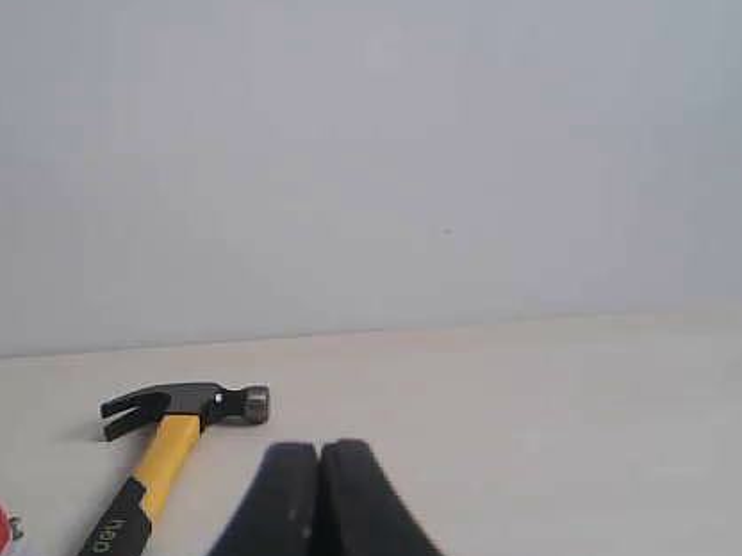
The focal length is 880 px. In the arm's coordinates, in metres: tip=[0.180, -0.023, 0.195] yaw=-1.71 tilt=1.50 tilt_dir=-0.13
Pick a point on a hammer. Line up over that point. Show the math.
Hammer: pixel (127, 528)
Where the gripper would land: below the picture
Offset right in the picture ≈ -0.110 m
Offset up in the picture ≈ 0.266 m
Picture right, in the arm's axes = (cos(yaw), sin(yaw)) = (cos(-1.71), sin(-1.71)) = (-0.139, -0.990)
Picture up, in the arm's axes = (-sin(yaw), cos(yaw)) = (0.990, -0.139)
Move = offset right · picture right + offset up · picture up = -0.110 · (-0.139, -0.990) + 0.266 · (0.990, -0.139) = (0.279, 0.072) m
Goal = tip + move = (0.180, -0.023) + (0.279, 0.072) = (0.459, 0.049) m
Distance to move = √(0.279² + 0.072²) = 0.288 m
Lined up before moving (within 0.02 m)? 0.288 ≥ 0.02, so no
